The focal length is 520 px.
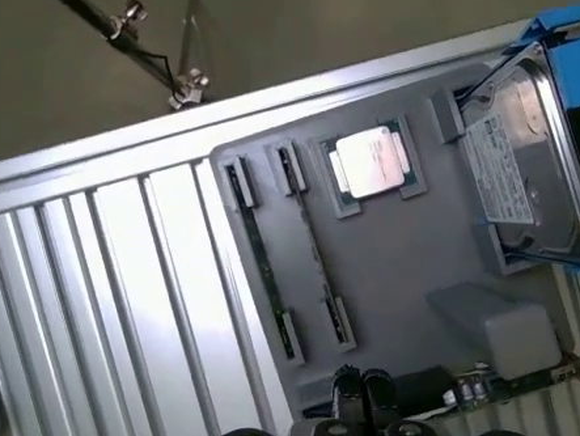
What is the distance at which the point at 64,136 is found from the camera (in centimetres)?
127.7

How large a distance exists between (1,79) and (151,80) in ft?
1.196

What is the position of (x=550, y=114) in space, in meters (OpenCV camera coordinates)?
(0.108, -0.043, 0.210)

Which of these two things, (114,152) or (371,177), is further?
(114,152)

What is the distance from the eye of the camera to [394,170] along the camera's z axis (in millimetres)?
342

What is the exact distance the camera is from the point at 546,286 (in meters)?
0.350

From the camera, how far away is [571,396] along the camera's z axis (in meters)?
0.359

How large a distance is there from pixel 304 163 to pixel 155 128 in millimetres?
111

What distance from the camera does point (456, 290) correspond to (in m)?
0.334

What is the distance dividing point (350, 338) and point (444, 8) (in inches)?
43.49

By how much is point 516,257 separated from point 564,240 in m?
0.089

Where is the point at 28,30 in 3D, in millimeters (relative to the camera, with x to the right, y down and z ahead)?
(-635, -454, 1286)

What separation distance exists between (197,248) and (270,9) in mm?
1006

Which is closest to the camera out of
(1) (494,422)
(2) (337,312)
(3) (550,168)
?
(3) (550,168)

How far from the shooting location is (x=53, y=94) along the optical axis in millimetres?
1278

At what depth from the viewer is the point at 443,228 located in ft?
1.157

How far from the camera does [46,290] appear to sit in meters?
0.379

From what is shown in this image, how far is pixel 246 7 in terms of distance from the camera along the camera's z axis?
124.0cm

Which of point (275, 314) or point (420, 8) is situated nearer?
point (275, 314)

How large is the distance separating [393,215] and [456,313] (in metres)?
0.095

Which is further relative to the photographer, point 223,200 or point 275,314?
point 223,200

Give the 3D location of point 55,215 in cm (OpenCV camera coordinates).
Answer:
(-16.9, -0.2, 37.9)

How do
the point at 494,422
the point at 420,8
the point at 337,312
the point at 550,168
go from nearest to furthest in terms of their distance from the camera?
the point at 550,168 < the point at 337,312 < the point at 494,422 < the point at 420,8
